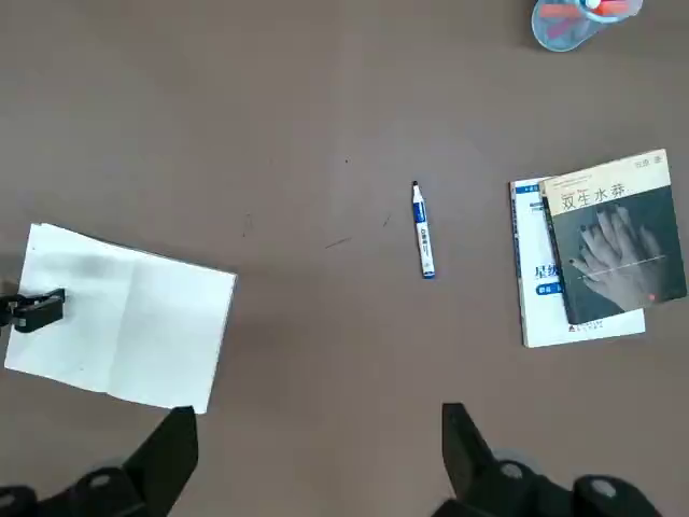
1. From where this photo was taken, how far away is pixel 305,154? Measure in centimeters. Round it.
Approx. 58 centimeters.
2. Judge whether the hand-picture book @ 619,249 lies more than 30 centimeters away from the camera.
Yes.
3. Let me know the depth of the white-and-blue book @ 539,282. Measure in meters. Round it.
Approx. 0.59 meters.
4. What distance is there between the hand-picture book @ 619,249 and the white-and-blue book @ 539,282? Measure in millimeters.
Approx. 114 millimeters.
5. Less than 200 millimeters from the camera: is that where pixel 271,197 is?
No.
